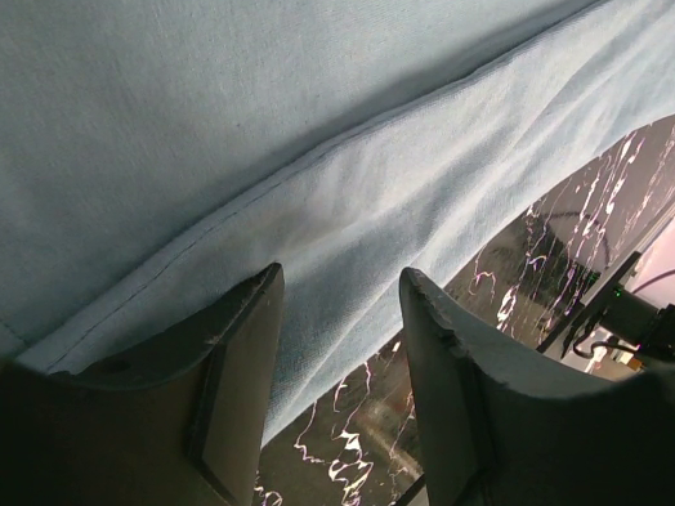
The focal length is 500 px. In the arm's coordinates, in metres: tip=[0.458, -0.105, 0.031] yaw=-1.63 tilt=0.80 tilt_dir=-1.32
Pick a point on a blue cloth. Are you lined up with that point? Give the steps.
Blue cloth: at (190, 94)
Spot straight below the gripper: (303, 251)
Offset right in the picture ≈ -0.029 m
Offset up in the picture ≈ 0.061 m
Picture right, in the arm's axes = (cos(yaw), sin(yaw)) = (cos(-1.63), sin(-1.63)) = (-0.059, -0.998)
Picture up, in the arm's axes = (-sin(yaw), cos(yaw)) = (0.998, -0.059)
Move = offset right * picture right + offset up * picture up = -0.029 * (-0.059, -0.998) + 0.061 * (0.998, -0.059) = (0.063, 0.025) m
Goal = tip + move = (0.458, -0.105) + (0.063, 0.025) = (0.521, -0.080) m
Length of the move = sqrt(0.063^2 + 0.025^2) = 0.068 m
Lined up (within 0.02 m)? 0.068 >= 0.02, so no
